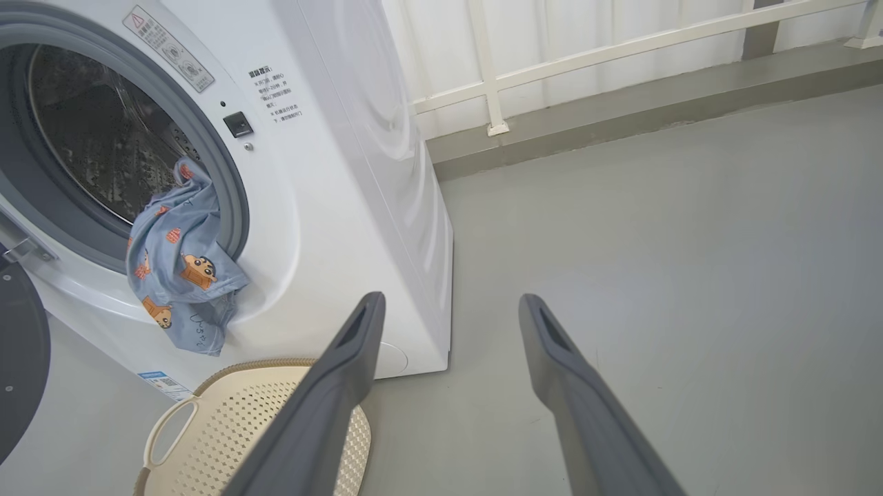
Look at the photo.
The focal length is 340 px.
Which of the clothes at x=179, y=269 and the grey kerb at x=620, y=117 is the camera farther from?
grey kerb
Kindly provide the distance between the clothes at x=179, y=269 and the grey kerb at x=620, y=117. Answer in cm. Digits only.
99.2
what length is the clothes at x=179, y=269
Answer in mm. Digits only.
229
